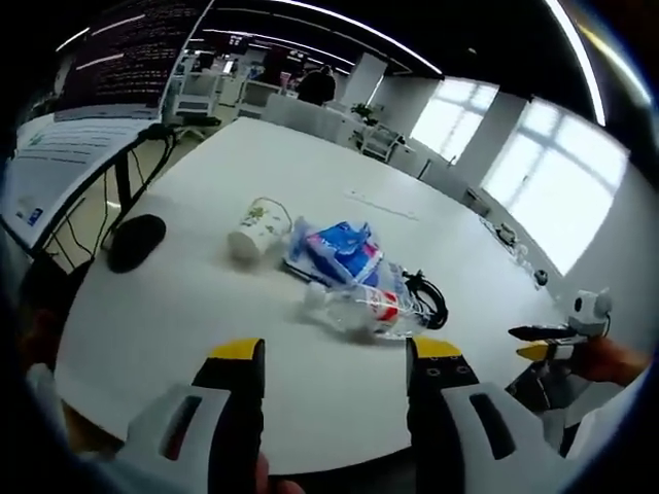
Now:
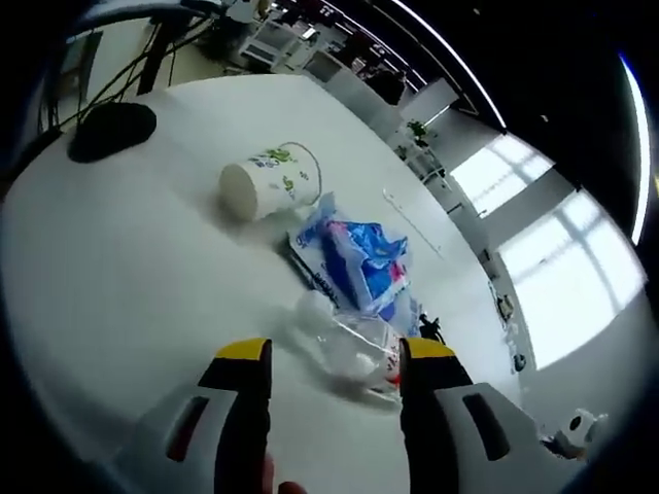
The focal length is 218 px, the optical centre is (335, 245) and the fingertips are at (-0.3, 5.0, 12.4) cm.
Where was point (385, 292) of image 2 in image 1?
[364, 268]
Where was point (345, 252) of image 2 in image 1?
[323, 252]
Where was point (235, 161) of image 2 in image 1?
[233, 228]
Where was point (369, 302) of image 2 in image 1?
[351, 278]
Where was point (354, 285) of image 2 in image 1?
[337, 271]
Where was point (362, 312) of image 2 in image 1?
[349, 285]
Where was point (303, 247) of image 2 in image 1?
[295, 261]
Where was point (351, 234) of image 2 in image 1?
[324, 238]
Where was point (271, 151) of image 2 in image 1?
[251, 212]
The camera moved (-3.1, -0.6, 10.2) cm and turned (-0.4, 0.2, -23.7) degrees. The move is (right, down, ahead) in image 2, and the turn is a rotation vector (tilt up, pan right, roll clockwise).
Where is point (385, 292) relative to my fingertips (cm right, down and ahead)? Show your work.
Same point in image 1: (364, 268)
Lens distortion: small
With the camera's turn undone = (364, 268) rotated by (0.4, -0.2, 23.7) degrees = (352, 276)
Disparity in x = 352 - 385 = -33 px
Pixels from centre = 352 - 335 = 17 px
Depth = (focal length × move right - pixels from centre × move ahead) / disparity = (218 × (-3.1) - 17 × 10.2) / (-33) = (-675.8 - 173.4) / (-33) = -849.2 / (-33) = 25.7 cm
Right of the camera ≈ 6.1 cm
Down from the camera ≈ 5.8 cm
From the fingertips = (right, down, depth) - fingertips = (6.1, 5.8, 25.7) - (-0.3, 5.0, 12.4) = (6.4, 0.8, 13.3) cm
Between the fingers? no
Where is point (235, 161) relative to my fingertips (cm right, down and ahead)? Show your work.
Same point in image 1: (233, 228)
Lens distortion: too large to triangulate
Depth by eye ≈ 21.6 cm
Right of the camera ≈ -11.4 cm
Down from the camera ≈ -9.6 cm
From the fingertips = (right, down, depth) - fingertips = (-11.4, -9.6, 21.6) - (-0.3, 5.0, 12.4) = (-11.1, -14.6, 9.2) cm
Between the fingers? no
